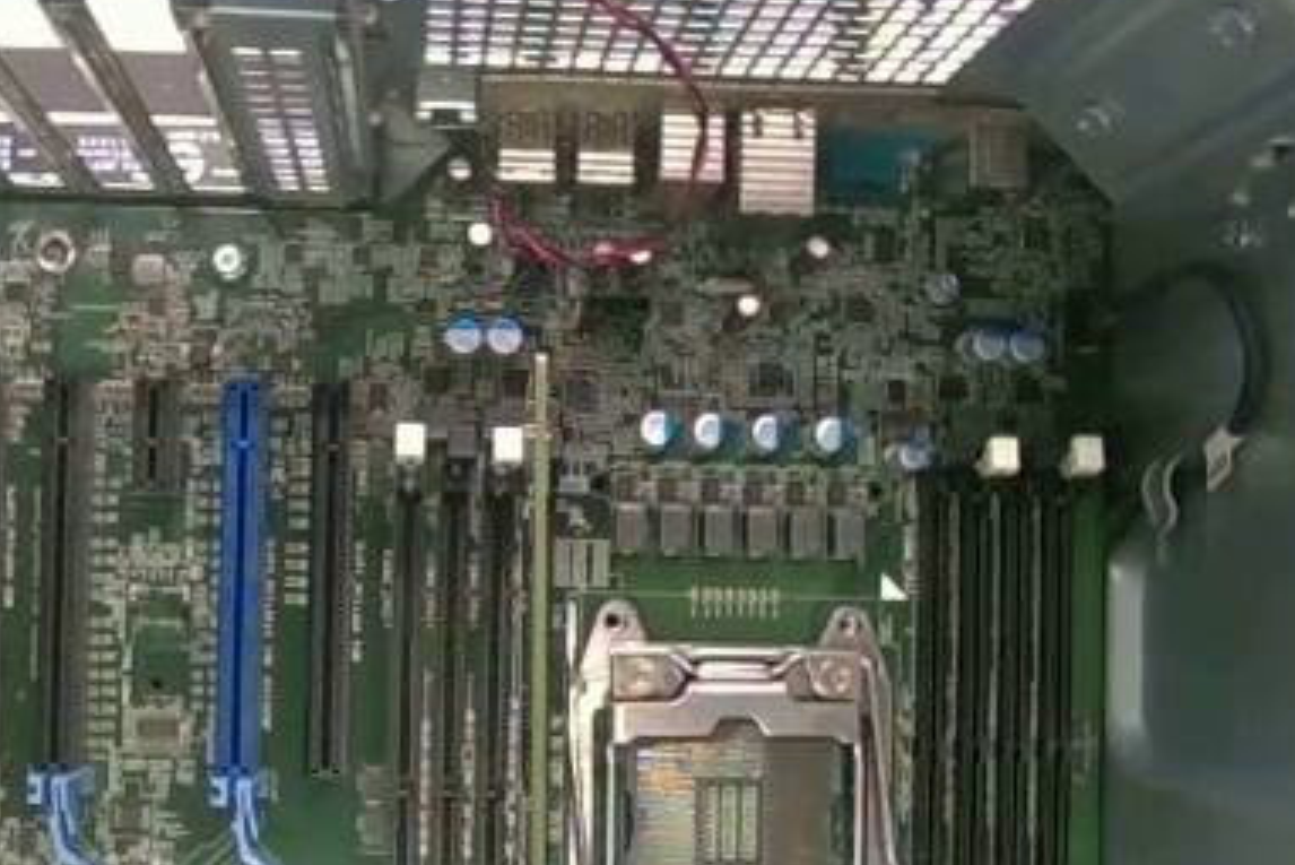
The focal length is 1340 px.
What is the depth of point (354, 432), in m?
0.314
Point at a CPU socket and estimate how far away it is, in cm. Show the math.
Position in the image: (733, 836)
Edge pixels: (576, 814), (891, 820)
Apparent size = sqrt((891 - 576)^2 + (820 - 814)^2) = 315 px
True size ≈ 7.5 cm
Depth = focal length * true size / apparent size = 1340 * 7.5 / 315 = 31.9 cm
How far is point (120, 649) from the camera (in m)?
0.312
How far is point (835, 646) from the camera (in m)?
0.318
